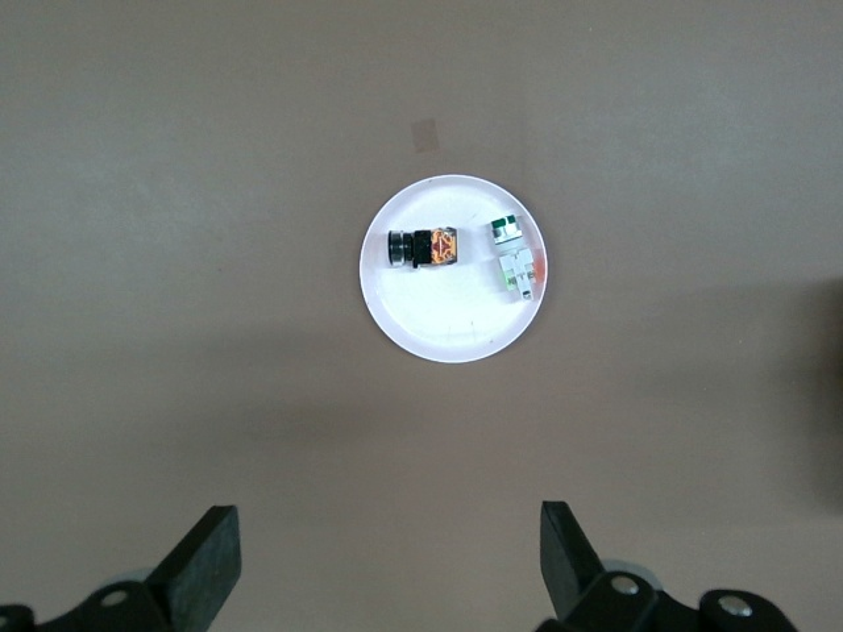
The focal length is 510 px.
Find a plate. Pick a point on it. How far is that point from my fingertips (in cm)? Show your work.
Where the fingertips would meet: pixel (393, 514), depth ≈ 16.4 cm
Plate: pixel (435, 336), depth ≈ 52.4 cm
Forward = object depth − fingertip depth = 52.4 − 16.4 = 36.0 cm
Right of the fingertips ≈ 2.0 cm
Down from the fingertips ≈ -4.7 cm
Distance = √(forward² + right² + down²) = √(36.0² + 2.0² + (-4.7)²) = 36.4 cm
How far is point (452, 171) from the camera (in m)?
0.501
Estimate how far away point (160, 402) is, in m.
0.557
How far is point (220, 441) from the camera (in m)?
0.560
